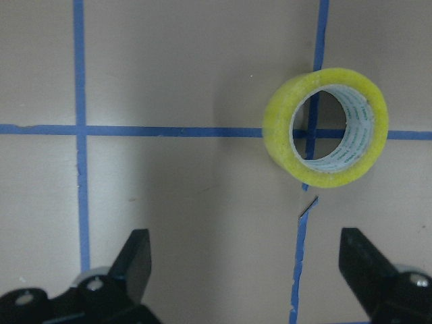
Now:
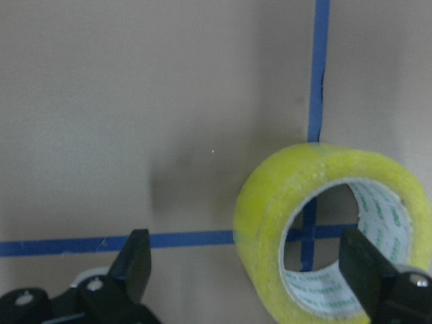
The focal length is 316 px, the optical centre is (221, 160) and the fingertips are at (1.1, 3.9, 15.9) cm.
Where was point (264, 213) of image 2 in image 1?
[281, 103]
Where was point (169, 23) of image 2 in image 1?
out of view
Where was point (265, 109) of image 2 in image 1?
[286, 49]
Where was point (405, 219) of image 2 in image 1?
[369, 113]
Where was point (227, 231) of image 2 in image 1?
[258, 129]
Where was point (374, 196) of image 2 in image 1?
[353, 103]
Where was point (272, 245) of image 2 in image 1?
[286, 122]
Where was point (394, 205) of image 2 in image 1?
[363, 105]
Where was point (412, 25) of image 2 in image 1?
out of view
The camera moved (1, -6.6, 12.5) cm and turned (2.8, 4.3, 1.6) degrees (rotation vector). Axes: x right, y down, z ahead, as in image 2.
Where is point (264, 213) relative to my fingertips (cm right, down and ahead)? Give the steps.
Same point in image 1: (281, 103)
Lens distortion: small
Without the rotation = (281, 103) rotated by (-2.8, -4.3, -1.6) degrees = (255, 118)
Shift in y = 118 - 213 = -95 px
Pixels from centre = 118 - 160 = -42 px
Depth = (focal length · move down - pixels from centre · move ahead) / shift = (316 · (-6.6) - (-42) · 12.5) / (-95) = (-2085.6 - (-525)) / (-95) = -1560.6 / (-95) = 16.4 cm
Right of the camera = (x - centre x) · depth / focal length = (264 - 221) · 16.4 / 316 = 2.2 cm
Down from the camera = (y - centre y) · depth / focal length = (213 - 160) · 16.4 / 316 = 2.8 cm
Offset = (right, down, depth) - fingertips = (2.2, 2.8, 16.4) - (1.1, 3.9, 15.9) = (1.1, -1.1, 0.5) cm
Between the fingers? maybe
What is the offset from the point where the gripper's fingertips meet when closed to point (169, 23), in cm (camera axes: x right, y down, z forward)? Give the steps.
Same point in image 1: out of view, so can't triangulate
Estimated depth ≈ 18.8 cm
Right of the camera = (x - centre x) · depth / focal length = (169 - 221) · 18.8 / 316 = -3.1 cm
Down from the camera = (y - centre y) · depth / focal length = (23 - 160) · 18.8 / 316 = -8.2 cm
Offset = (right, down, depth) - fingertips = (-3.1, -8.2, 18.8) - (1.1, 3.9, 15.9) = (-4.2, -12.1, 2.9) cm
Between the fingers? no
